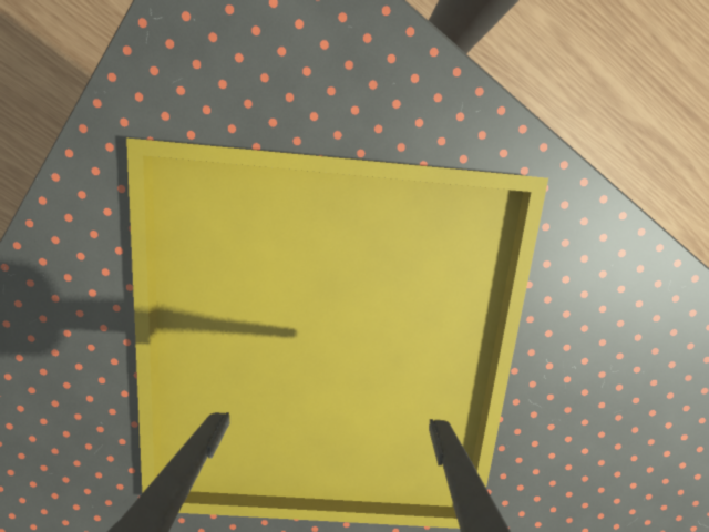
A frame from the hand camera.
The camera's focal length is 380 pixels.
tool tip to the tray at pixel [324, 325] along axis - 71 mm
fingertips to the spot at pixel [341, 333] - 72 mm
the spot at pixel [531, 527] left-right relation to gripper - right
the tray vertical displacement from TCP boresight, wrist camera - up 12 mm
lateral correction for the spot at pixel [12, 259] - left
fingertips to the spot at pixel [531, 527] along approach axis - 77 mm
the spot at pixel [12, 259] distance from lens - 214 mm
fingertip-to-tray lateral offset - left 9 mm
